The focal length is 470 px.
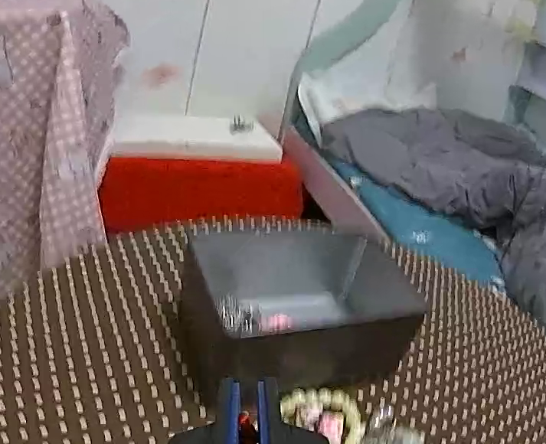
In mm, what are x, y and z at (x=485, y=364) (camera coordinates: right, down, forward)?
(179, 114, 355)

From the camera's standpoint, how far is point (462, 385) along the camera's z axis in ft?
1.07

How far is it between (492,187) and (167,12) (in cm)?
115.0

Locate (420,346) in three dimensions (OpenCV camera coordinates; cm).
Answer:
(11.9, 9.7, 35.8)

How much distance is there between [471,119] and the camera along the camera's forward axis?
164.1 centimetres

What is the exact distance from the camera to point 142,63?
152.4 cm

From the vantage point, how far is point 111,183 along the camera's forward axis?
1343mm

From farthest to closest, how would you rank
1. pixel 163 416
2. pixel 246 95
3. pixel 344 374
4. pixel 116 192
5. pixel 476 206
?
pixel 246 95 > pixel 116 192 > pixel 476 206 > pixel 344 374 > pixel 163 416

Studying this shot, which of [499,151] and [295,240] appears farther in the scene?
[499,151]

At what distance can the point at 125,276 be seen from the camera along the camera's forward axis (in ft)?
1.16

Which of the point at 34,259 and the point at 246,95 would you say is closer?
the point at 34,259

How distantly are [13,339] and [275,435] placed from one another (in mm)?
251

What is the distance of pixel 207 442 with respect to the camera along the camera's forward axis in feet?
0.29

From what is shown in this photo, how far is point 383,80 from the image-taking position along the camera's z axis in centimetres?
182.4

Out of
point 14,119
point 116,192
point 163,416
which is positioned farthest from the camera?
point 116,192

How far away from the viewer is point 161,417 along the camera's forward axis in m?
0.25

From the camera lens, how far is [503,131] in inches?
64.60

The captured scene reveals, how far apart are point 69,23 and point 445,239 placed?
996 millimetres

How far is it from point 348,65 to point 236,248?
1.59 metres

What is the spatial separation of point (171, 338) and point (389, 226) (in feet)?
3.08

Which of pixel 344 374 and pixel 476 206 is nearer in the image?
pixel 344 374

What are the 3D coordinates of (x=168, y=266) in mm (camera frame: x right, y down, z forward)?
(-84, 35, 375)

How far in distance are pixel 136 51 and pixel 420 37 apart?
1.10 metres
